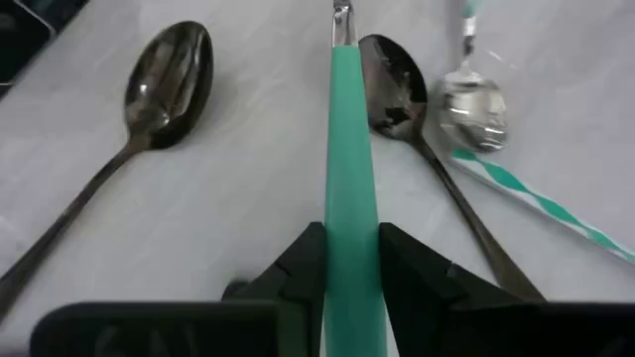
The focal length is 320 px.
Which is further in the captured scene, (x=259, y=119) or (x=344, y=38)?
(x=259, y=119)

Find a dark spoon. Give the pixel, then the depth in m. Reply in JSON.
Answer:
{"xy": [159, 84], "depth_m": 0.154}

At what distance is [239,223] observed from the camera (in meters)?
0.17

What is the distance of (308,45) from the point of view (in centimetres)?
18.2

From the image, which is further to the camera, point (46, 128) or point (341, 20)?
point (46, 128)

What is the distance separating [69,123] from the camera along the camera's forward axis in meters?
0.17

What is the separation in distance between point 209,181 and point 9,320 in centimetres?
11.7

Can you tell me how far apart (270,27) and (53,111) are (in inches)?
5.07

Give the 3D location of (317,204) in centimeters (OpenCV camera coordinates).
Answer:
(-0.1, 1.3, 16.7)

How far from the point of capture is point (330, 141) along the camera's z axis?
110 millimetres

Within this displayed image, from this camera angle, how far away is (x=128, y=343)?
0.04 m

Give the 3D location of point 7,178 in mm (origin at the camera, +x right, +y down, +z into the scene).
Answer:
(-165, -1, 168)

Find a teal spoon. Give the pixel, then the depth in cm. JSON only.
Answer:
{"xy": [349, 149], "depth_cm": 10.5}

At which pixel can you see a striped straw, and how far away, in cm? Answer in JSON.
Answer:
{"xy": [540, 202], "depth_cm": 16.1}

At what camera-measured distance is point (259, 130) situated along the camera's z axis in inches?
6.84

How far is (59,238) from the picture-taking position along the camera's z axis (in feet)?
0.54

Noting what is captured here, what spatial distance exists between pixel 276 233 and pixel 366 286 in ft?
0.27

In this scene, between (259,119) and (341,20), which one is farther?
(259,119)

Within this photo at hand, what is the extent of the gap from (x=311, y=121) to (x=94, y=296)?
5.58 inches

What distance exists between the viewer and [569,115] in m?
0.17
